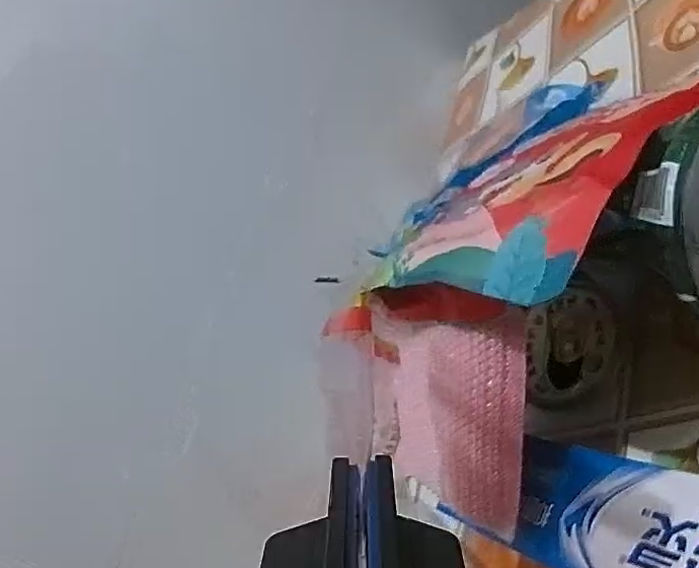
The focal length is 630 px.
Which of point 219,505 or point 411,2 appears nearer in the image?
point 219,505

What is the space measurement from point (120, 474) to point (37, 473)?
5.8 centimetres

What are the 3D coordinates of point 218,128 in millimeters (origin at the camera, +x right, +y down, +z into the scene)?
(-115, -138, 531)

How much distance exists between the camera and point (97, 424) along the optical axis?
39.9 centimetres

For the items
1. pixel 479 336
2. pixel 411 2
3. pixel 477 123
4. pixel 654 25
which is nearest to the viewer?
pixel 479 336

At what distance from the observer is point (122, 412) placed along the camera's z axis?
0.410m

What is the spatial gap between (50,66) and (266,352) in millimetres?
310

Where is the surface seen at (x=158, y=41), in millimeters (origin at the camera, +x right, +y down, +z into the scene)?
(-177, -227, 533)

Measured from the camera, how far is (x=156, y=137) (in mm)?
498

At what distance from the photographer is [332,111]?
60.3cm

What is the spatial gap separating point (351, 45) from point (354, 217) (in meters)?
0.219

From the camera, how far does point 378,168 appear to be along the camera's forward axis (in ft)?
1.981

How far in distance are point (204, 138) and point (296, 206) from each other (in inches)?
3.95

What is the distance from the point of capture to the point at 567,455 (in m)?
0.212

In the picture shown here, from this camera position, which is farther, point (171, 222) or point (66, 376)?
point (171, 222)

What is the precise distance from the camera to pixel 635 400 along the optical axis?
23.9 cm

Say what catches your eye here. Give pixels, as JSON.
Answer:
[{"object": "clear bag", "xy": [354, 392]}]

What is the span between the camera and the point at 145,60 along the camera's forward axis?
0.518 meters
